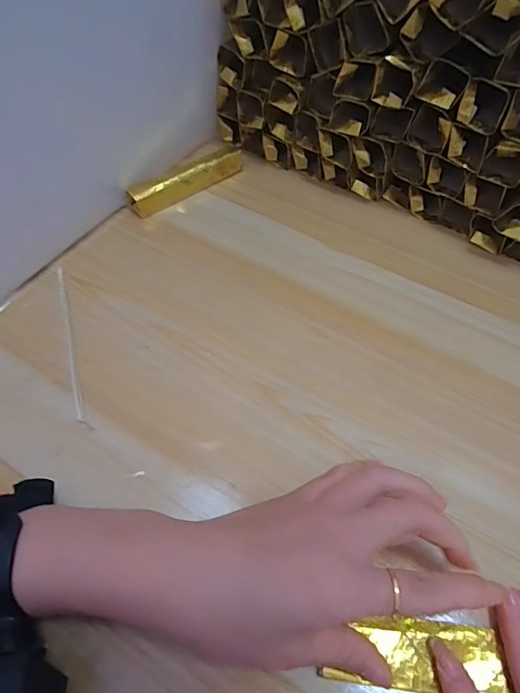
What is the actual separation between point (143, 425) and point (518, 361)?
0.253 m

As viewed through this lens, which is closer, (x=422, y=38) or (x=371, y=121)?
(x=422, y=38)

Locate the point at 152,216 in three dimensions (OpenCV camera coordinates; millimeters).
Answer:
(-92, -112, 387)

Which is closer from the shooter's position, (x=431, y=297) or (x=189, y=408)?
(x=189, y=408)

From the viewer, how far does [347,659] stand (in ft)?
0.607

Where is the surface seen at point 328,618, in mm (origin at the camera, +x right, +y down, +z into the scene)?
(27, 106, 168)

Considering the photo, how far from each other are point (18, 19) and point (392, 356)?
399mm

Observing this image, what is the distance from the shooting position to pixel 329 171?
1.337 ft

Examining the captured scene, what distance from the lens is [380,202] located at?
1.292 feet

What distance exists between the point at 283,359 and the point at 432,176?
199 millimetres

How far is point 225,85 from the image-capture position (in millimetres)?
403

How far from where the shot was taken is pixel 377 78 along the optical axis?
1.028 feet

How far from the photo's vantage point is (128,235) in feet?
1.224

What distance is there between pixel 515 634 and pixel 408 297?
214 millimetres

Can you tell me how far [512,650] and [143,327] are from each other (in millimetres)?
279

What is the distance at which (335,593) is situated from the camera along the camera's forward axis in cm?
16.9

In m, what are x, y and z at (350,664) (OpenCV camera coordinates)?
(0.039, 0.137, 0.185)

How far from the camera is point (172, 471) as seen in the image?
0.841 feet

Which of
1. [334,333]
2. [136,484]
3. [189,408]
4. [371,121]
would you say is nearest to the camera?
[136,484]

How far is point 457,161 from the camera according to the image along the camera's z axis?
32.9cm

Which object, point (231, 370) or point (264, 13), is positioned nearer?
point (231, 370)

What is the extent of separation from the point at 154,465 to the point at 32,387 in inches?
3.96

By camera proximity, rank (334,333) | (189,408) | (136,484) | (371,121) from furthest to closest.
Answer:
(371,121) → (334,333) → (189,408) → (136,484)
